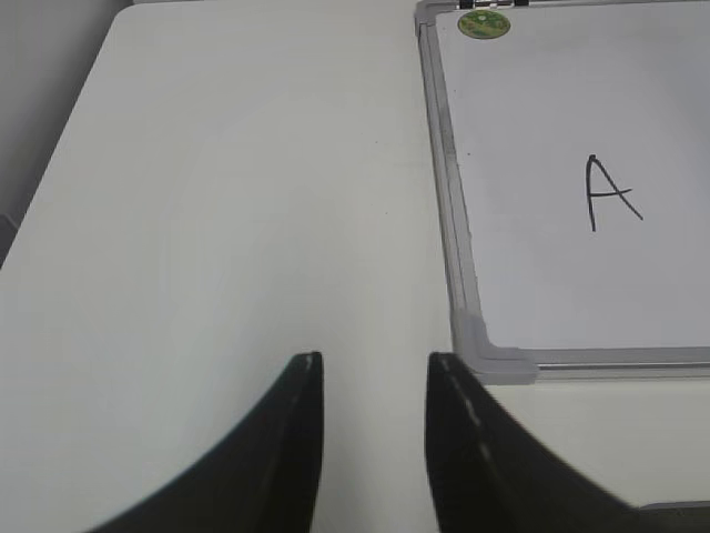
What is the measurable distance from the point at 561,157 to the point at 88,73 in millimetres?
511

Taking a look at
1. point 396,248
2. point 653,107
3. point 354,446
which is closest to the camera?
point 354,446

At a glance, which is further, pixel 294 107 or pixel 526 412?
pixel 294 107

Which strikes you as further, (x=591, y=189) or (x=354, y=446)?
(x=591, y=189)

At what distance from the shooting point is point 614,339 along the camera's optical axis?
36.4 cm

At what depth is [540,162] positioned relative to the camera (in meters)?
0.466

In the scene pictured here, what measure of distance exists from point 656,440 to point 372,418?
171 mm

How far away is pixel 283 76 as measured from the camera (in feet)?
1.852

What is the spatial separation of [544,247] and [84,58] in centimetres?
52.9

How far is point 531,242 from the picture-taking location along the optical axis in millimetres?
416

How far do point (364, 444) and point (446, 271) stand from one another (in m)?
0.142

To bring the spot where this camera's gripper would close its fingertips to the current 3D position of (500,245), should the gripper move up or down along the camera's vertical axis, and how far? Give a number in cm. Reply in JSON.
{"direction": "up", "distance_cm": 3.7}

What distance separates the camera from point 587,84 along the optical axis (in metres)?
0.525

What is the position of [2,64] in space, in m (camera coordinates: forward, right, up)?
(0.490, -0.314, 0.163)

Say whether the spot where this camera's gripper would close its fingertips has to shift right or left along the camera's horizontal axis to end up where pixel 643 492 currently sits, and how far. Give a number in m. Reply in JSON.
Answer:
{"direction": "right", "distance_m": 0.162}

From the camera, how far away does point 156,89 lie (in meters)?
0.560

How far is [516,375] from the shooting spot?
0.351 metres

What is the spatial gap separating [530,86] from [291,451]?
0.514 metres

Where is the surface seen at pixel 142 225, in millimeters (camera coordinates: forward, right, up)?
(449, -174, 18)

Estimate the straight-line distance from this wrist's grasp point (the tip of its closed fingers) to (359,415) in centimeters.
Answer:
23.7

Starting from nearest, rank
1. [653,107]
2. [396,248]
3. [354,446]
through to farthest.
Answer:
1. [354,446]
2. [396,248]
3. [653,107]

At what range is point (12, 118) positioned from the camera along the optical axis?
1.644 feet

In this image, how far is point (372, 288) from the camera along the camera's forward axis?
0.403 meters

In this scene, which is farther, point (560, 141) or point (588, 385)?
point (560, 141)

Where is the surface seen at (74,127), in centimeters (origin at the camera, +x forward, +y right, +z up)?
(53.0, -27.0, 11.7)

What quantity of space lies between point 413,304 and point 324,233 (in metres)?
0.095

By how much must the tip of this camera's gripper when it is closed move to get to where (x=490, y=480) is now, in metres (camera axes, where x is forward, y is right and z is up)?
(-0.047, 0.015, 0.005)
